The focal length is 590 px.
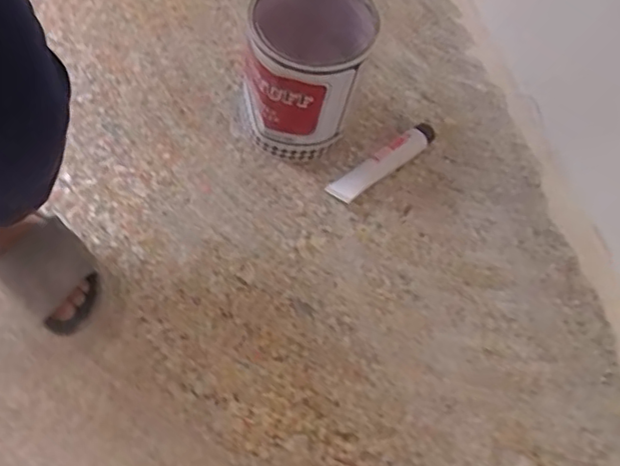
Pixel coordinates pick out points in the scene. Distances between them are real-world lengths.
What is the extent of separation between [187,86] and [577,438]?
0.697 metres

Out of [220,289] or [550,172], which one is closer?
[220,289]

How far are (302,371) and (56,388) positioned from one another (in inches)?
11.83

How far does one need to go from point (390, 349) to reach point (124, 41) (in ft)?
2.047

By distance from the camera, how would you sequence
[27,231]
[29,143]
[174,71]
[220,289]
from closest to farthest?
[29,143]
[27,231]
[220,289]
[174,71]

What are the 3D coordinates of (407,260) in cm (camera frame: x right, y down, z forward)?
(12.5, 3.7, 83.6)

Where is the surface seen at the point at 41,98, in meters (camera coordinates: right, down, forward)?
(-0.189, -0.095, 0.392)

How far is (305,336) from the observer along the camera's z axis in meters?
0.767

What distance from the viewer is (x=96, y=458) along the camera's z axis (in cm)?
65.7

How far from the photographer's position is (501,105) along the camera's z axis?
3.178ft

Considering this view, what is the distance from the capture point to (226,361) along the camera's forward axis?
2.402 ft

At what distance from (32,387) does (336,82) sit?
516 mm

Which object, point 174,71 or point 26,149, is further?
point 174,71

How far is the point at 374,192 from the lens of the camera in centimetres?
86.6

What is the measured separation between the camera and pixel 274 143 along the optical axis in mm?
835

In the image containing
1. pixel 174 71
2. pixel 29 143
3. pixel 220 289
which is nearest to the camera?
pixel 29 143

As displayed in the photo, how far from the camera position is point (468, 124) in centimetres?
94.5

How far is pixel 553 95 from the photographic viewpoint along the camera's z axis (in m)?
0.959

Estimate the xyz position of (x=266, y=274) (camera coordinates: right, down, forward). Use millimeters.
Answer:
(-62, 55, 792)

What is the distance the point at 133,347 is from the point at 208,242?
0.560 feet

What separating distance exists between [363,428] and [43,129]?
515 mm

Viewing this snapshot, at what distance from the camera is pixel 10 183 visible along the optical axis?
0.429m

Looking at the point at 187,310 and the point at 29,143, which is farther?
the point at 187,310
